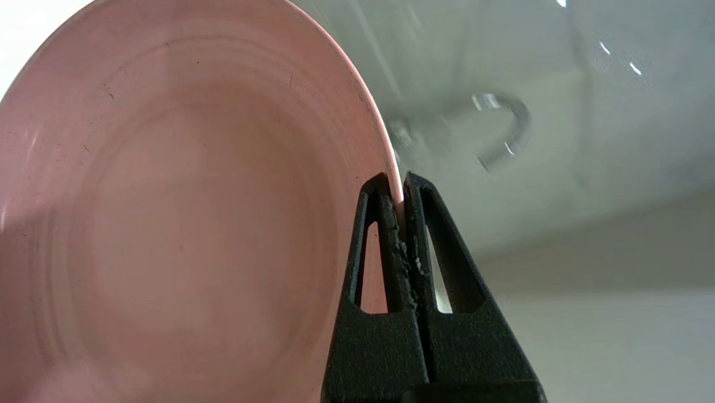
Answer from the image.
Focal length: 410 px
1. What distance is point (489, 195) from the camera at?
Close to 0.927 m.
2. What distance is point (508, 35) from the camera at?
Close to 0.733 m.
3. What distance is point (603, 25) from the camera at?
Close to 0.682 m.
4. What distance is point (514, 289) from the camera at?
Close to 0.915 m.
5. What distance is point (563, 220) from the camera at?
Close to 0.918 m.
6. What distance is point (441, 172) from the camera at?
Close to 0.925 m.
